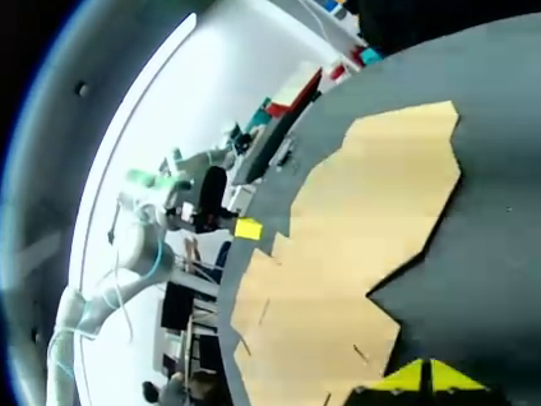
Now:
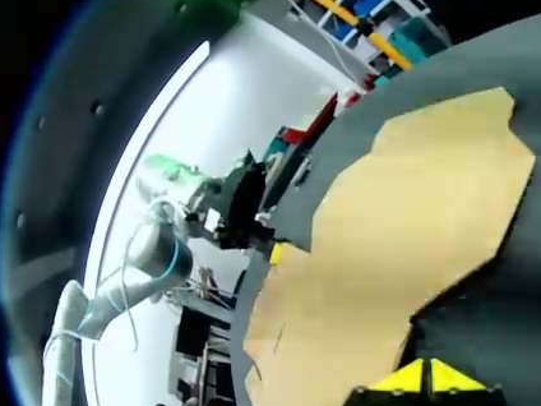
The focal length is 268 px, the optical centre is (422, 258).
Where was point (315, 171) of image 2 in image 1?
[296, 155]
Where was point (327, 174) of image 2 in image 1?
[305, 162]
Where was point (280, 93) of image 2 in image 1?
[265, 64]
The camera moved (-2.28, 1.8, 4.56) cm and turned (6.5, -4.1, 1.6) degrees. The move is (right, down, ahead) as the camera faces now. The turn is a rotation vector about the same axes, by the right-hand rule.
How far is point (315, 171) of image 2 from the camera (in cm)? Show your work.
Match in image 1: (296, 155)
Lens distortion: too large to triangulate
Depth by eye ≈ 49.3 cm
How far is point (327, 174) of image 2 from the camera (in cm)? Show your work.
Match in image 1: (305, 162)
Lens distortion: too large to triangulate
Depth by eye ≈ 41.8 cm
